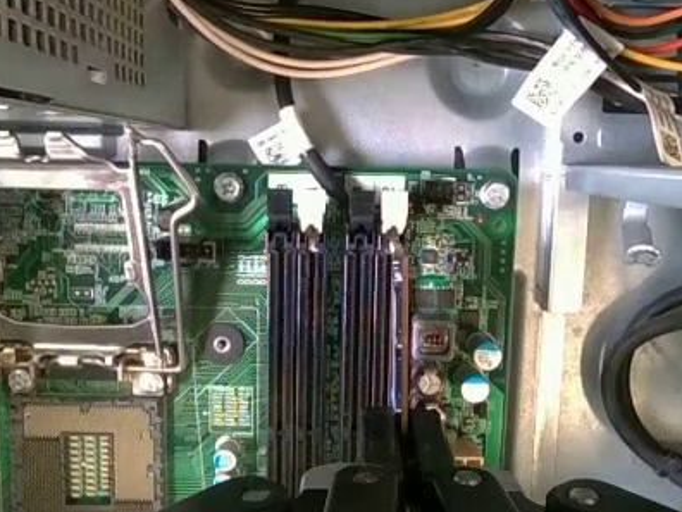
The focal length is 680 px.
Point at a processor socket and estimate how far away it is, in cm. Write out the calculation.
Location: (86, 469)
Edge pixels: (14, 468), (162, 468)
Apparent span = 162 - 14 = 148 px
Physical span ~ 4.2 cm
Depth = focal length * physical span / apparent span = 680 * 4.2 / 148 = 19.3 cm
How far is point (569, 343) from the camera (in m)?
0.206
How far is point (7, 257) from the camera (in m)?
0.184
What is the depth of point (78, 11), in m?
0.112
